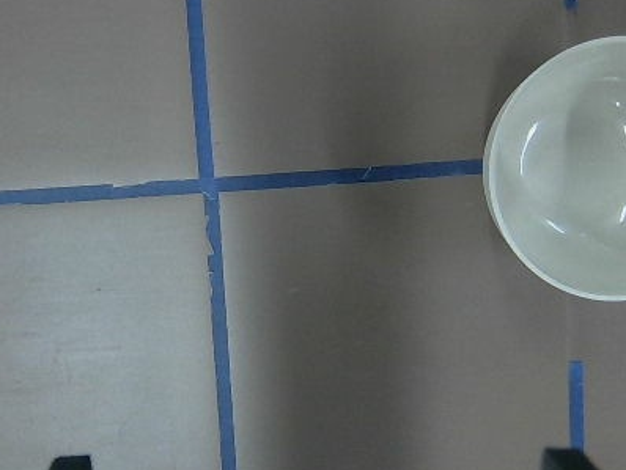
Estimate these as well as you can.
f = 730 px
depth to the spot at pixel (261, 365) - 19.6 inches
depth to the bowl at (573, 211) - 19.6 inches
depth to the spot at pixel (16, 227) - 18.5 inches
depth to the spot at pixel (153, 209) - 18.7 inches
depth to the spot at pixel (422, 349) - 20.0 inches
